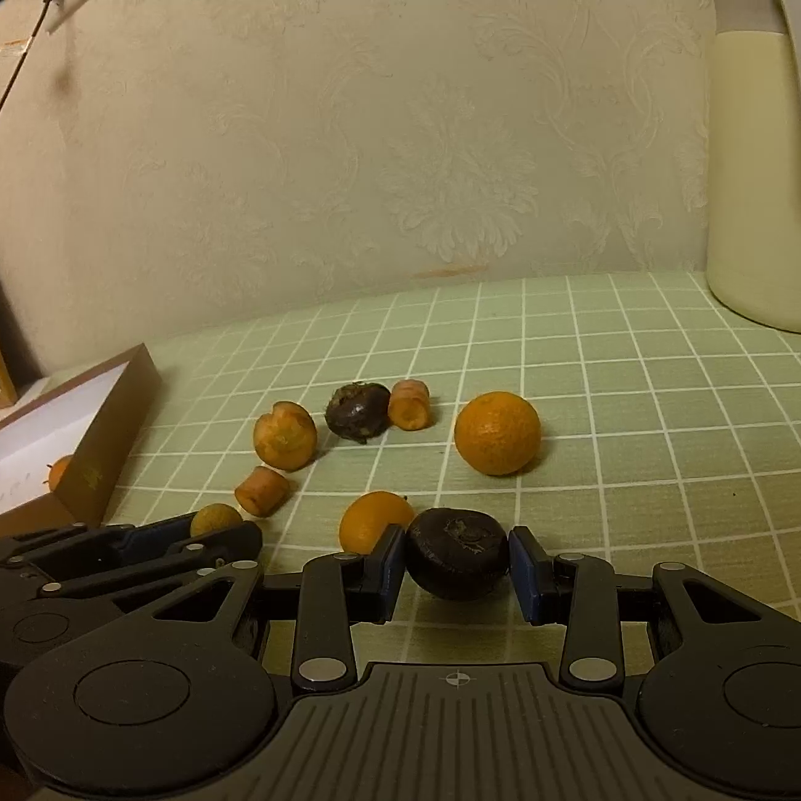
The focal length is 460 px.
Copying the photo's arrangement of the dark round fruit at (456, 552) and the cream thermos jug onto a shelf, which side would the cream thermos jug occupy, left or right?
Right.
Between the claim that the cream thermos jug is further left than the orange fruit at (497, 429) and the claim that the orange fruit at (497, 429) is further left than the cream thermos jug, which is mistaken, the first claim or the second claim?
The first claim.
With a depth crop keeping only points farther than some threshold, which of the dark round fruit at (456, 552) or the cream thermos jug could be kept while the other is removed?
The cream thermos jug.
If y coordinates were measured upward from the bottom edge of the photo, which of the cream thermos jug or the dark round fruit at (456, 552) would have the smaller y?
The dark round fruit.
